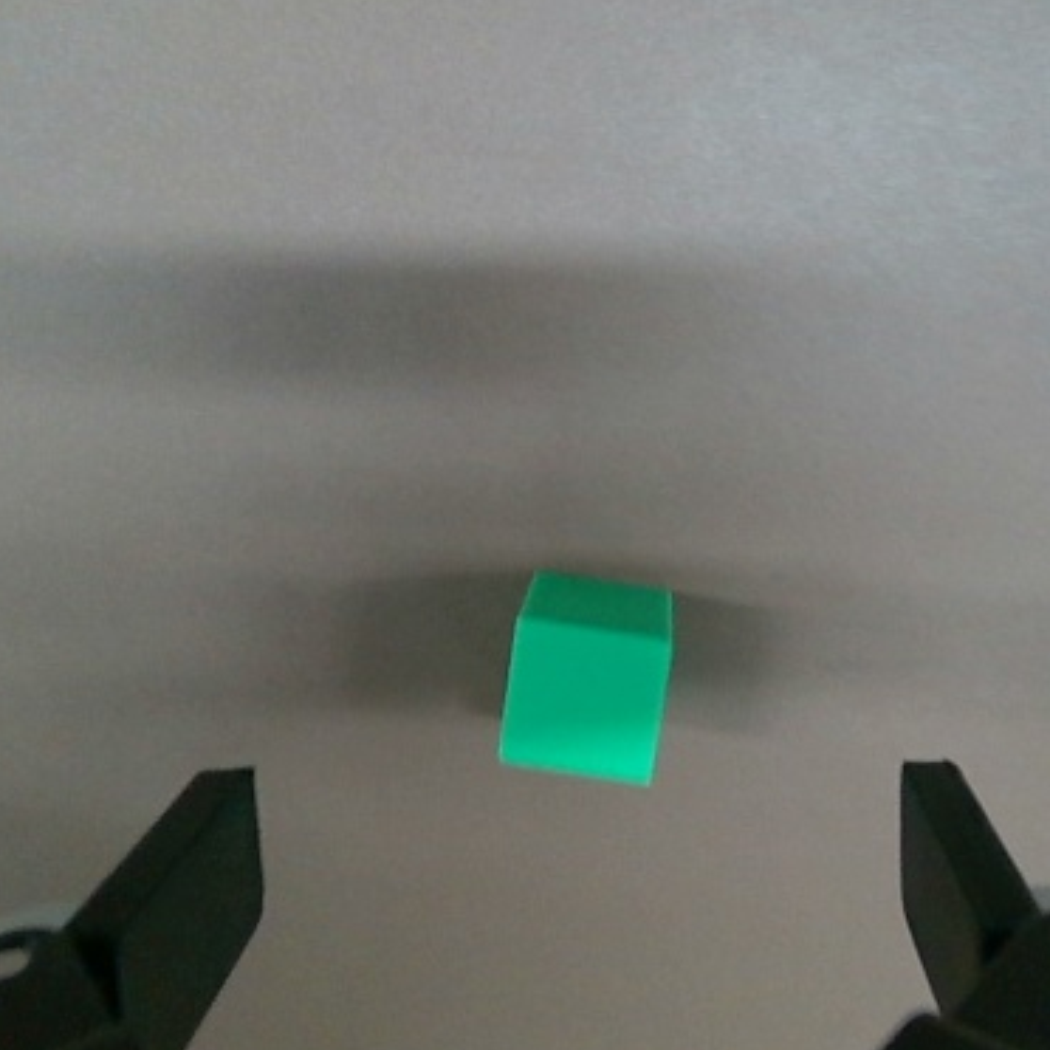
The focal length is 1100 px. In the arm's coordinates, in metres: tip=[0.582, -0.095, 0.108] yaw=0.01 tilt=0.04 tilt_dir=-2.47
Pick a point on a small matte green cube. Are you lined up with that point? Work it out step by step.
Small matte green cube: at (594, 636)
Where the gripper would land: (618, 561)
Offset right in the image ≈ -0.004 m
Offset up in the image ≈ -0.008 m
Image right, in the arm's axes = (cos(yaw), sin(yaw)) = (cos(0.01), sin(0.01)) = (1.000, 0.010)
Image up, in the arm's axes = (-sin(yaw), cos(yaw)) = (-0.010, 1.000)
Move = offset right × image right + offset up × image up = -0.004 × (1.000, 0.010) + (-0.008) × (-0.010, 1.000) = (-0.004, -0.008) m
Goal = tip + move = (0.582, -0.095) + (-0.004, -0.008) = (0.578, -0.103) m
Distance to move = √((-0.004)² + (-0.008)²) = 0.009 m
Lined up (within 0.02 m)? 0.009 < 0.02, so yes
